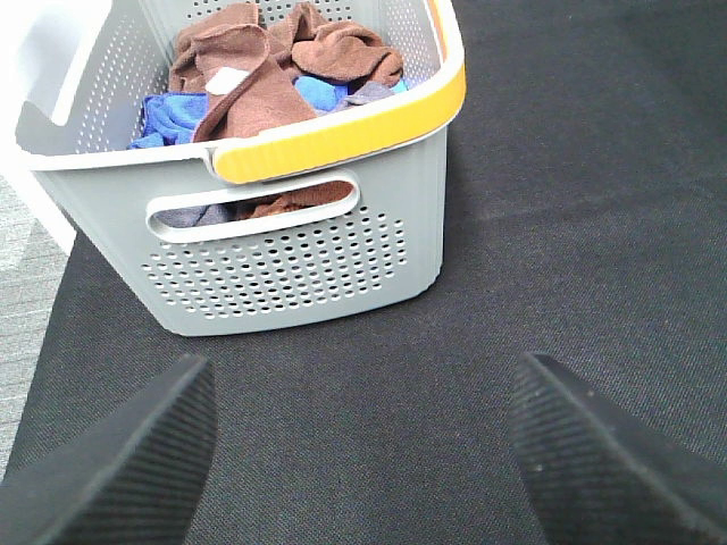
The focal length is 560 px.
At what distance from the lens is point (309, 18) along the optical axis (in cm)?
58.4

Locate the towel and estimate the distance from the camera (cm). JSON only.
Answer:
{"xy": [267, 102], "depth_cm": 44.7}

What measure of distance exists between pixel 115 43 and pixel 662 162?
481 millimetres

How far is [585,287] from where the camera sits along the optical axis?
419mm

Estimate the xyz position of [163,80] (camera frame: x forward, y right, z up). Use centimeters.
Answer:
(57.8, -20.3, 17.2)

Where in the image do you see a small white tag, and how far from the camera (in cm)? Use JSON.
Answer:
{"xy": [224, 80], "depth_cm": 46.6}

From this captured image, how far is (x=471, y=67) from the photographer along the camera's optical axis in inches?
24.41

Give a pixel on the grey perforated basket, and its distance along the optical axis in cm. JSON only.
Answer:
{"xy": [295, 267], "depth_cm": 35.8}

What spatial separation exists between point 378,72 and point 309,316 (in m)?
0.259

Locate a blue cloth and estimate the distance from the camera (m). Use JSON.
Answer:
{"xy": [169, 115], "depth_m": 0.492}

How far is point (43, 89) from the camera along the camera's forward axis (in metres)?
0.591

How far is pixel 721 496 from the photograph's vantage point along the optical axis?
6.8cm

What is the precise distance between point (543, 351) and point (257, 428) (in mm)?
203

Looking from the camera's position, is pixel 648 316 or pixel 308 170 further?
pixel 648 316

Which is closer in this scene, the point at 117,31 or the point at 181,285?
the point at 181,285

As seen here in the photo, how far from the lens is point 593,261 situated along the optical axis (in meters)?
0.433

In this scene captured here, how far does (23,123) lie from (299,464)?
26.4 centimetres

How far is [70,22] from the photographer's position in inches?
25.43

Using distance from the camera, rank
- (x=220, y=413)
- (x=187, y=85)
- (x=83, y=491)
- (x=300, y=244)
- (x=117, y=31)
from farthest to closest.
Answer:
(x=187, y=85) → (x=117, y=31) → (x=220, y=413) → (x=300, y=244) → (x=83, y=491)

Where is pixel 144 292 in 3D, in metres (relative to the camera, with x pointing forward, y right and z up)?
(0.368, -0.141, -0.029)

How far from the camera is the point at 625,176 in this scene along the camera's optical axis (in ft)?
1.593
